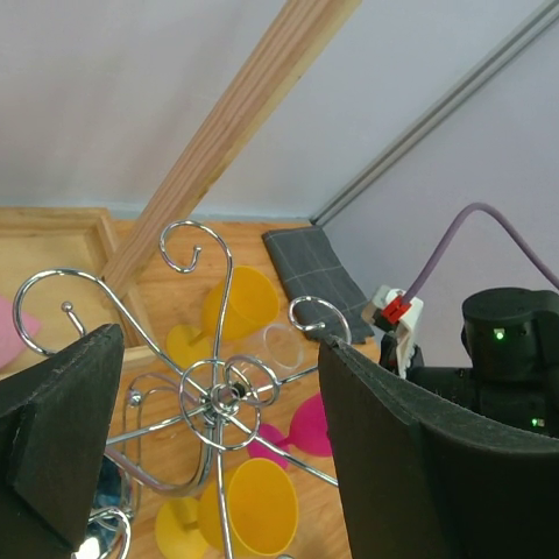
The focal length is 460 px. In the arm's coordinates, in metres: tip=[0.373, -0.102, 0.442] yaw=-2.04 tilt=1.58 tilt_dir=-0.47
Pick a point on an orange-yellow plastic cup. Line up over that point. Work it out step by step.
Orange-yellow plastic cup: pixel (261, 494)
Spot straight below the gripper: (1, 546)
Offset right in the picture ~ 0.219 m
Offset up in the picture ~ 0.054 m
Picture right, in the arm's axes = (cos(yaw), sin(yaw)) = (cos(-2.04), sin(-2.04)) = (-0.452, -0.892)
Picture up, in the arm's axes = (-sin(yaw), cos(yaw)) = (0.892, -0.452)
Move = offset right * picture right + offset up * picture up = 0.219 * (-0.452, -0.892) + 0.054 * (0.892, -0.452) = (-0.051, -0.220) m
Goal = tip + move = (0.373, -0.102) + (-0.051, -0.220) = (0.322, -0.322) m
Length of the move = sqrt((-0.051)**2 + (-0.220)**2) = 0.226 m
Lined up before moving (within 0.02 m)? 0.226 >= 0.02, so no
